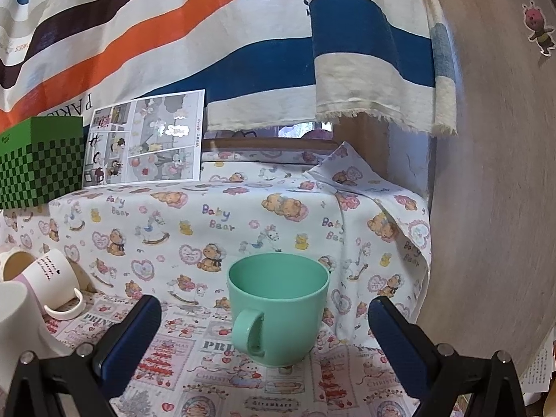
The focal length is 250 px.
### gripper aperture needed for the green mug (millimeters)? Answer in JSON.
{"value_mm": 78}

### Estimate the distance between the camera and the green mug. In millimeters, please. Answer in JSON.
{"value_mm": 176}

